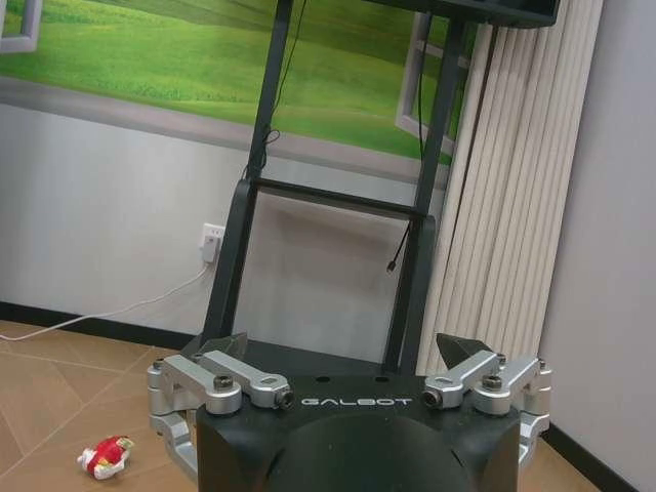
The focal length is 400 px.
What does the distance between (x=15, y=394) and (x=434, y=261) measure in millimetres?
1131

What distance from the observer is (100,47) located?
4.152ft

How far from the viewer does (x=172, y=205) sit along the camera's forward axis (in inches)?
51.60

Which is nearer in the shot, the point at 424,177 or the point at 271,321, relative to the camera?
the point at 424,177

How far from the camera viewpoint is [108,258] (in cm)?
131.0

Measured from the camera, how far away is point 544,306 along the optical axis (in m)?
1.24

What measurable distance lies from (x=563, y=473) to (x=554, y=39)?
4.009 ft

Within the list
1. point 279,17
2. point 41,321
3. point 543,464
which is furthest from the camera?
point 41,321

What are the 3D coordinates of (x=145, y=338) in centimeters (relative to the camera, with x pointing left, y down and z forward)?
(59.1, 30.1, 132.3)

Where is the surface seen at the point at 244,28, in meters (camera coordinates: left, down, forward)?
(0.255, -0.709, 1.287)

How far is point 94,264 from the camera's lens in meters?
1.31

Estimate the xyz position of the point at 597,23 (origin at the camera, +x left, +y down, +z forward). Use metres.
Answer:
(-0.825, -0.680, 1.205)

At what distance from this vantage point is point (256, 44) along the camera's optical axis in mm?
1292

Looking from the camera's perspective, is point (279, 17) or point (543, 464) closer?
point (543, 464)

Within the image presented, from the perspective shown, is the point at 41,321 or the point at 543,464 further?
the point at 41,321

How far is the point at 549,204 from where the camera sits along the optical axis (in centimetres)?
122.2

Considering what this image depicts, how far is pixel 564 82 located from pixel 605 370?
838 millimetres

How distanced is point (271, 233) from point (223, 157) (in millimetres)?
291

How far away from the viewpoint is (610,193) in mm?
1101

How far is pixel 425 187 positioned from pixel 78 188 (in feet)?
3.62

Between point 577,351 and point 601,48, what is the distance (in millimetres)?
930

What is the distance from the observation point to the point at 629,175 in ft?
3.43

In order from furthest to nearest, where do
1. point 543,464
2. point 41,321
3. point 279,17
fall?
point 41,321
point 279,17
point 543,464
